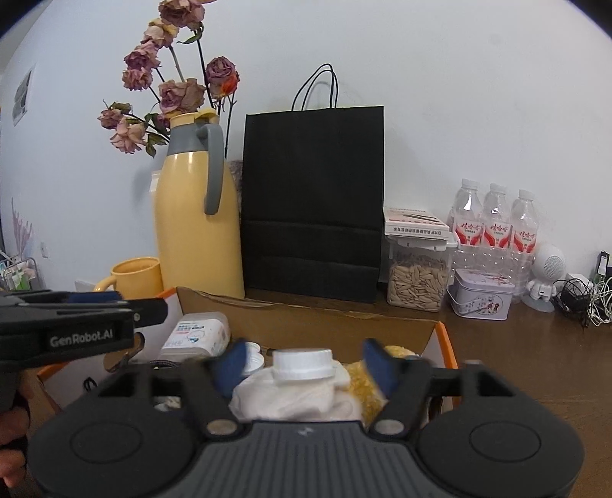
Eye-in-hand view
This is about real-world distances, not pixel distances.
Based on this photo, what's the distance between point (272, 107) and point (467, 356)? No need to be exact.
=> 23 inches.
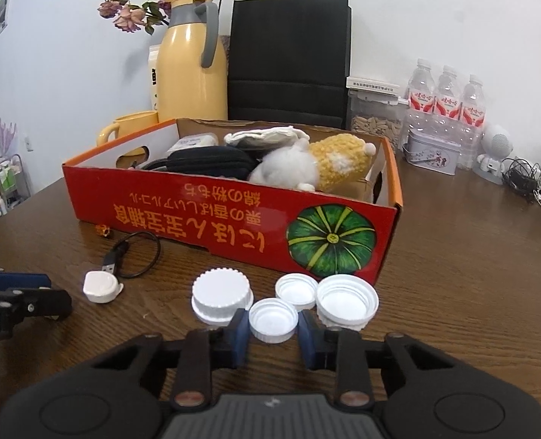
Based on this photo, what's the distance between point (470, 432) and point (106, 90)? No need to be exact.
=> 44 inches.
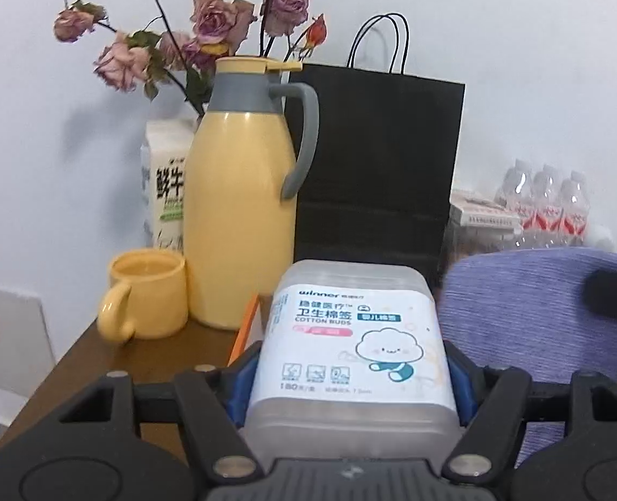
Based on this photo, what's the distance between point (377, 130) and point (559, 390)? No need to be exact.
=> 20 inches.
